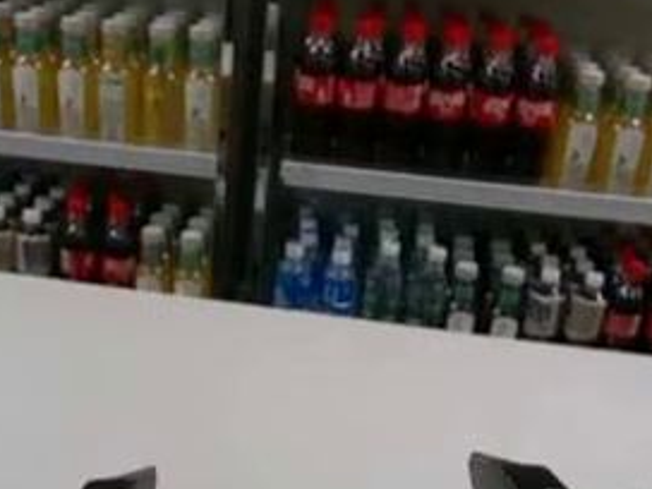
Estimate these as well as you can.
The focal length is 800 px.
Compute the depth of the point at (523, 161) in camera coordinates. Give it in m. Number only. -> 1.35
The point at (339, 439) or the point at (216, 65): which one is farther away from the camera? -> point at (216, 65)
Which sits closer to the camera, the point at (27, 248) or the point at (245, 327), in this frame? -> point at (245, 327)
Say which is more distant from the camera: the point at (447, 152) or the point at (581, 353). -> point at (447, 152)
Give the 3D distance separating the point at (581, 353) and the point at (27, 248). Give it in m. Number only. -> 1.07
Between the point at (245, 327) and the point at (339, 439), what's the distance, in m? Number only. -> 0.15
